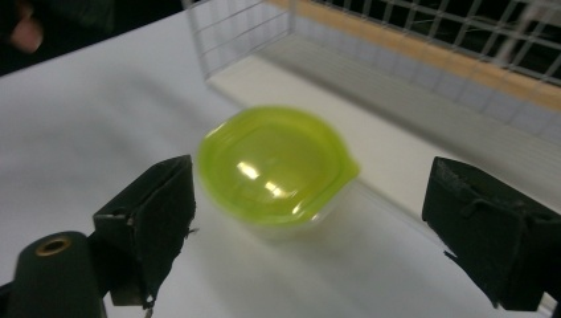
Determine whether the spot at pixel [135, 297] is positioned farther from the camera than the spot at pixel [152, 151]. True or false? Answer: False.
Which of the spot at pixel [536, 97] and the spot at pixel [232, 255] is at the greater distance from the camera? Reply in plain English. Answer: The spot at pixel [536, 97] is further.
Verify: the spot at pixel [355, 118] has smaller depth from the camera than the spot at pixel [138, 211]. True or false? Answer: False.
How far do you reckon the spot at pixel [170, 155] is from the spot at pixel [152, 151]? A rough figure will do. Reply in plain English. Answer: 0.02 m or so.
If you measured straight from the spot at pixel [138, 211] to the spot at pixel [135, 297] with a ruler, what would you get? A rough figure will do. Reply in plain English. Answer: I get 0.02 m.
